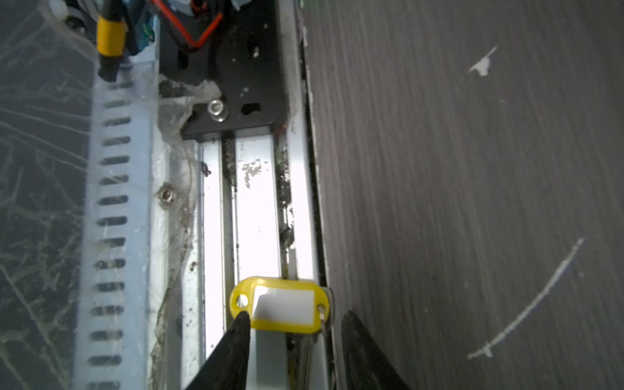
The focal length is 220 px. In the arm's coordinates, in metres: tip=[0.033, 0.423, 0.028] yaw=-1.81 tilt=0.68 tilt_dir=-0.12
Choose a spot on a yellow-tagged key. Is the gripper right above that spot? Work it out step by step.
Yellow-tagged key: at (287, 306)
Going straight down, the gripper lands at: (297, 314)
Error right in the image ≈ -0.005 m
Error up in the image ≈ 0.003 m
Image right, in the arm's axes = (cos(yaw), sin(yaw)) = (cos(-1.81), sin(-1.81)) = (-0.237, -0.972)
Image up, in the arm's axes = (-sin(yaw), cos(yaw)) = (0.972, -0.237)
Move = error right × image right + error up × image up = -0.005 × (-0.237, -0.972) + 0.003 × (0.972, -0.237) = (0.004, 0.004) m
Target = tip + move = (0.033, 0.423) + (0.004, 0.004) = (0.037, 0.427) m
Length of the move = √(0.004² + 0.004²) = 0.006 m
Lined up (within 0.02 m)? 0.006 < 0.02, so yes
